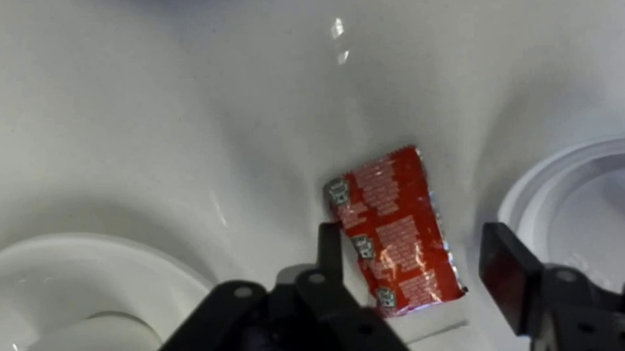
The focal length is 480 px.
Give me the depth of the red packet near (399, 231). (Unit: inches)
6.5in
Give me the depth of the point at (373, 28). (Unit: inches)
6.0in
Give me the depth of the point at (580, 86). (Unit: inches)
6.1in
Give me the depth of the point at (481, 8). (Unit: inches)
5.8in
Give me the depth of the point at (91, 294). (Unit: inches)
7.6in
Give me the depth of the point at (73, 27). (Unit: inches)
6.3in
